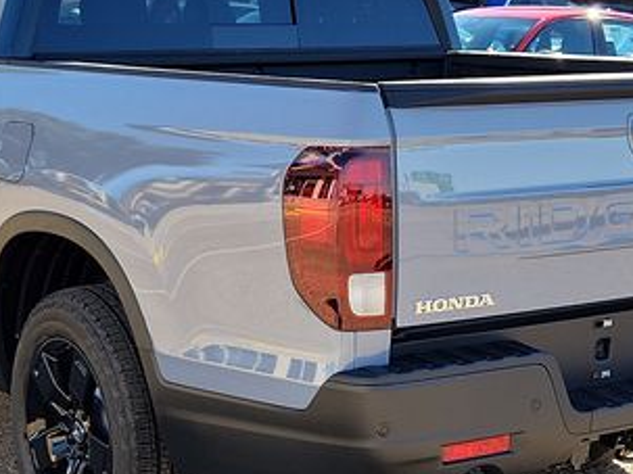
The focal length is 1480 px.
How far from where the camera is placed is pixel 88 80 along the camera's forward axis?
4088 mm

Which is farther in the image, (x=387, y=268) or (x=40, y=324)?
(x=40, y=324)

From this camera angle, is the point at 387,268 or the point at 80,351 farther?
the point at 80,351

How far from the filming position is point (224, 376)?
11.8 ft

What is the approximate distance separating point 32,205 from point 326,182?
1241mm

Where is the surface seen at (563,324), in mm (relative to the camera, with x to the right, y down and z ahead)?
(613, 219, 3700)

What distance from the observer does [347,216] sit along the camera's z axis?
3.31 m

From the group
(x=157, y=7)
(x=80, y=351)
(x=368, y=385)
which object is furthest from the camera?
(x=157, y=7)

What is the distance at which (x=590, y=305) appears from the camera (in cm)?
374

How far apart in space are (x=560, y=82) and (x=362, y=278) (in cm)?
70

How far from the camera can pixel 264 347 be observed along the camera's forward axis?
3.49 metres

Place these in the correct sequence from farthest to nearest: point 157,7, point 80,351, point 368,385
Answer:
point 157,7
point 80,351
point 368,385

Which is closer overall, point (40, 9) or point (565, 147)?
point (565, 147)

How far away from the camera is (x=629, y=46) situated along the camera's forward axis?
1410 centimetres

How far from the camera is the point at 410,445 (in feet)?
11.0

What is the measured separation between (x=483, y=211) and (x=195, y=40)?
185cm

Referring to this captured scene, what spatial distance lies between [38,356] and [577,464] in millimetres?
1576

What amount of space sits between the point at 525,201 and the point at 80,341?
1.29 metres

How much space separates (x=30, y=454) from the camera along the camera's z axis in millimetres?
4389

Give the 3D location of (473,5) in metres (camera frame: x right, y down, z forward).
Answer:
(2.24, -3.32, 21.30)

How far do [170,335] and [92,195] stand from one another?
0.49 metres

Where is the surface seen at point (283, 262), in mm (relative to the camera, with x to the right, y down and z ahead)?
(-77, 58, 3411)

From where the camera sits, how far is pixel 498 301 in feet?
11.6
